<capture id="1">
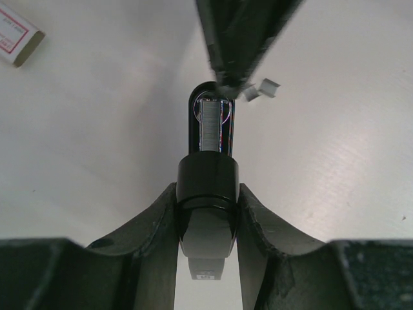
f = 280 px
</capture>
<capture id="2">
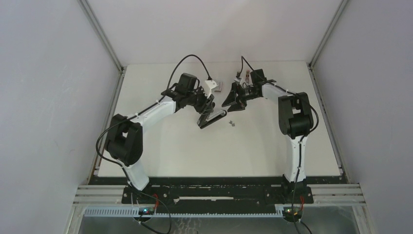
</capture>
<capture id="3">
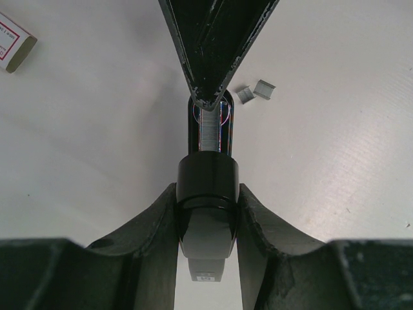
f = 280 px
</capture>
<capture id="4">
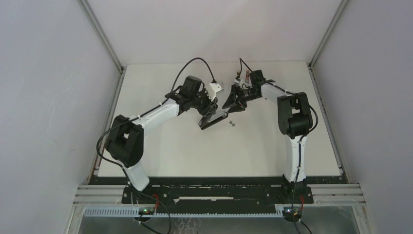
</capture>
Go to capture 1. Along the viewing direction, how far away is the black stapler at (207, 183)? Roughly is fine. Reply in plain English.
The z-distance from the camera to the black stapler at (207, 183) is 0.11m.
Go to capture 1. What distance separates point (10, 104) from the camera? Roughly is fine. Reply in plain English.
The distance between the lens and point (10, 104) is 0.26m.
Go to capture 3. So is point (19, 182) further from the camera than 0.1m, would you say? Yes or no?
yes
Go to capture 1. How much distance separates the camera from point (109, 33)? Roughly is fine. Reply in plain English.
Seen from the camera, point (109, 33) lies at a depth of 0.27m.
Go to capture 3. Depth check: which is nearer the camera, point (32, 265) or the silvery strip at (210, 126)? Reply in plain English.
Between the silvery strip at (210, 126) and point (32, 265), the nearer to the camera turns out to be point (32, 265).
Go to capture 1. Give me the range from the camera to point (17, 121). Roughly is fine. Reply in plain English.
The picture puts point (17, 121) at a depth of 0.26m.
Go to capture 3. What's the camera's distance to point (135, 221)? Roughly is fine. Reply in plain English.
From where the picture was taken, point (135, 221) is about 0.09m away.
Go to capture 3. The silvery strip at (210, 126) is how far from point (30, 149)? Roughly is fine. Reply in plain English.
Taking depth into account, point (30, 149) and the silvery strip at (210, 126) are 0.20m apart.
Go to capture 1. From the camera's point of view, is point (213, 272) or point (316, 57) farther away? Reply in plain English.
Comparing point (213, 272) and point (316, 57), the more distant object is point (316, 57).
